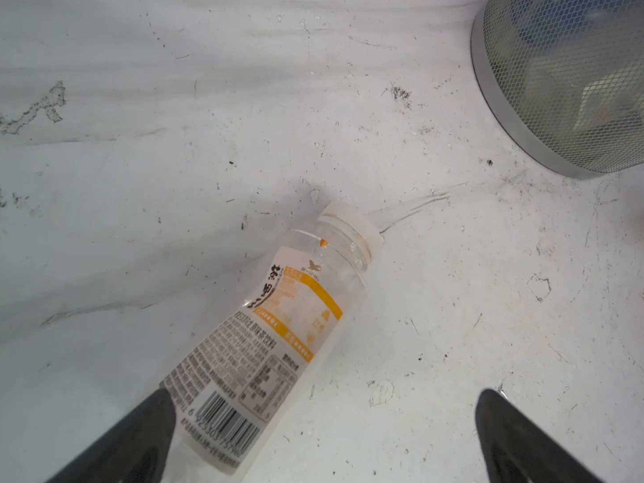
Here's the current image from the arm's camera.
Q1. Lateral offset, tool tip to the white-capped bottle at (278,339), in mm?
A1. 20 mm to the left.

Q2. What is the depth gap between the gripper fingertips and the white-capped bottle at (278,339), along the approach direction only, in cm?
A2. 3.3 cm.

